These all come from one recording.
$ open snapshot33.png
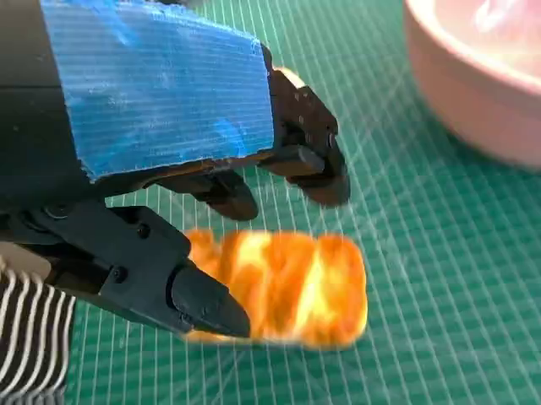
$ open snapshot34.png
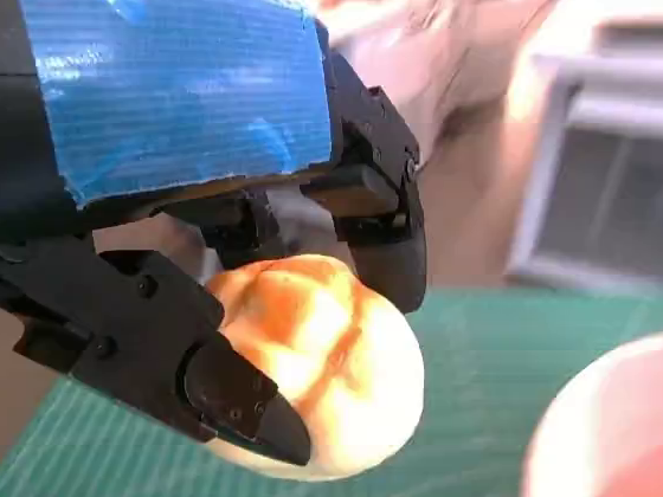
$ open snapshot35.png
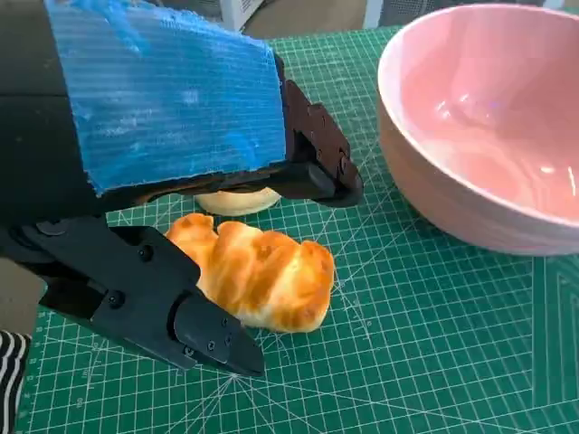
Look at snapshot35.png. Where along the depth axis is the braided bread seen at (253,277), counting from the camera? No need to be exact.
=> 0.20 metres
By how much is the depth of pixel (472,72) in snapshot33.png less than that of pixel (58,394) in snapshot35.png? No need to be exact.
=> 0.07 metres
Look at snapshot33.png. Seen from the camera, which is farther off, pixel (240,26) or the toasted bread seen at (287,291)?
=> pixel (240,26)
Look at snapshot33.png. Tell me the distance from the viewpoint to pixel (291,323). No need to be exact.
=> 0.15 metres
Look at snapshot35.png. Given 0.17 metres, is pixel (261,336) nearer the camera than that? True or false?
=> false
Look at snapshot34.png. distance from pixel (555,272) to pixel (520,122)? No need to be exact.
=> 0.94 metres
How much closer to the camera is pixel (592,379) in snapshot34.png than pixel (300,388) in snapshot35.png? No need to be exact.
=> 0.03 metres
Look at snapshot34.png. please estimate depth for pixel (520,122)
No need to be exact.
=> 1.94 metres
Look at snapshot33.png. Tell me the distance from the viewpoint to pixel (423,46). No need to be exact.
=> 0.16 metres
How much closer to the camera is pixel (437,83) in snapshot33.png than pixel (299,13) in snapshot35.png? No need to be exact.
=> 1.58 metres
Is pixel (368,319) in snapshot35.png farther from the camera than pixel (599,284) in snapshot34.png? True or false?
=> false
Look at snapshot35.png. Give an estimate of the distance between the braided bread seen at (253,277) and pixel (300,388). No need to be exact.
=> 0.07 metres
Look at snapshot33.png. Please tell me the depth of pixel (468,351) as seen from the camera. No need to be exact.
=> 0.17 metres
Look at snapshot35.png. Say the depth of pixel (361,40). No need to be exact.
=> 0.40 metres
